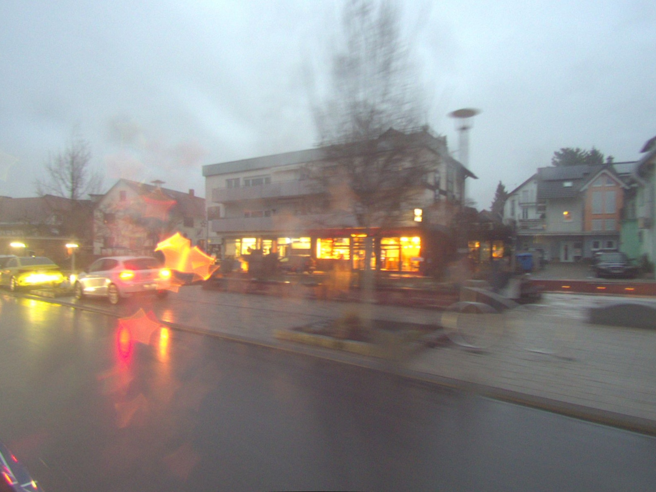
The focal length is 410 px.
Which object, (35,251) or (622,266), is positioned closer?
(622,266)

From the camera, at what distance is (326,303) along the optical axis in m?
11.9

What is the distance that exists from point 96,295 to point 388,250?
10017mm

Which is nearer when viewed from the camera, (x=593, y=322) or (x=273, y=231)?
(x=593, y=322)

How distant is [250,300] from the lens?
12.8m

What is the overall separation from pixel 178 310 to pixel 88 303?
4.48 meters

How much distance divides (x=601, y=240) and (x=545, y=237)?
479 cm

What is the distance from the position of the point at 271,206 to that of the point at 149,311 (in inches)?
1015

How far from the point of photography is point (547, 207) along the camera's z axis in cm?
4698

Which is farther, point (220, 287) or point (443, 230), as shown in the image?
point (220, 287)

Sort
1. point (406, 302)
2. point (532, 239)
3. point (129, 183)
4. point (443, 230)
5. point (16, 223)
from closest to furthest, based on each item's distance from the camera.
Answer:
point (406, 302) → point (443, 230) → point (532, 239) → point (129, 183) → point (16, 223)

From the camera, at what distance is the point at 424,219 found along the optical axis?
14828mm

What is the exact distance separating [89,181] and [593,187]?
4221 centimetres

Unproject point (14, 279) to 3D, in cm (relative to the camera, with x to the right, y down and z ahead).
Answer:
(-1310, 136, 1683)

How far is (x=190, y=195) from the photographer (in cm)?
5747

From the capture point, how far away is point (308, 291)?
498 inches

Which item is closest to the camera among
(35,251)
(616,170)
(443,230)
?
(443,230)

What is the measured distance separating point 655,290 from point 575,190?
28.5 meters

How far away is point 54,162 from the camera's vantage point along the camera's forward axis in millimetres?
15541

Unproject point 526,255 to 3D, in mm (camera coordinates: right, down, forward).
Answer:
(13699, 613, 28575)

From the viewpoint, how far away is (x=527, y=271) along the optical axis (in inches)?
1168

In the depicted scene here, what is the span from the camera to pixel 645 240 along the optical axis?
85.3 feet

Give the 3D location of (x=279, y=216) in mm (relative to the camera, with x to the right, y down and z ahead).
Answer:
(-4417, -2607, 36728)
